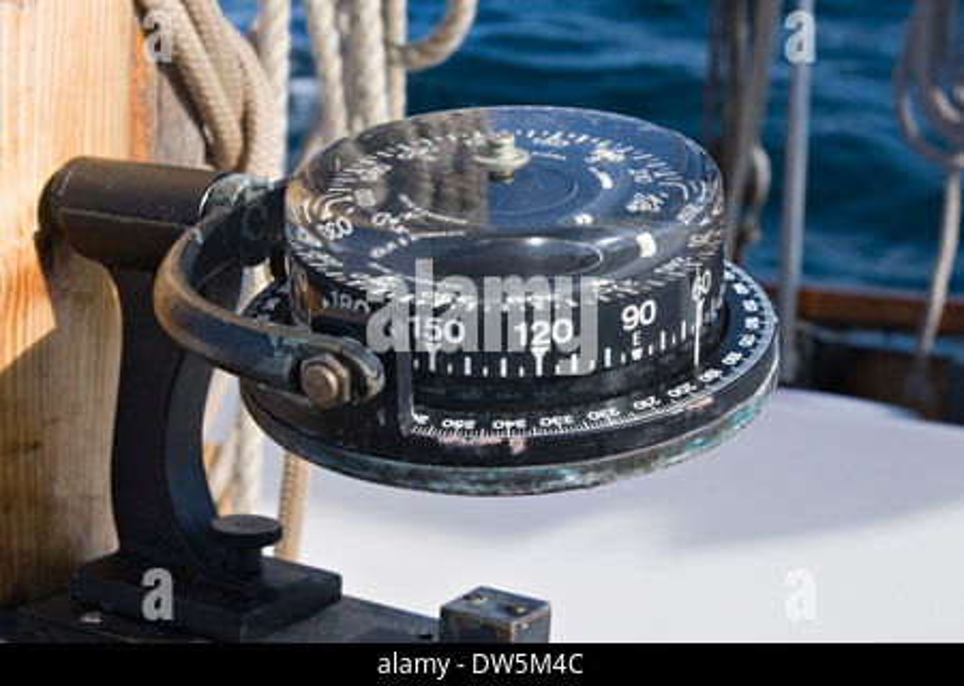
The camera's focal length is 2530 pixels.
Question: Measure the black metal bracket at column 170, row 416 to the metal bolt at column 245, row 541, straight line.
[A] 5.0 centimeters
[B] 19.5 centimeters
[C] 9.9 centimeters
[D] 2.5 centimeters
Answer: A

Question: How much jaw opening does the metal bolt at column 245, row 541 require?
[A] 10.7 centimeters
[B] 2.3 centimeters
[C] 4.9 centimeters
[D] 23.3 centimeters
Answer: B

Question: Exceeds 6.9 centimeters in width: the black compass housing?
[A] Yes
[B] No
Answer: A

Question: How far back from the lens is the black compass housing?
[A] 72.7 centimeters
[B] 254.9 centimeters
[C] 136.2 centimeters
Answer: A

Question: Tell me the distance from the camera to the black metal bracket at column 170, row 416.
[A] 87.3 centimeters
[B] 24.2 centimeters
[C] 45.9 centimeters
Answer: A

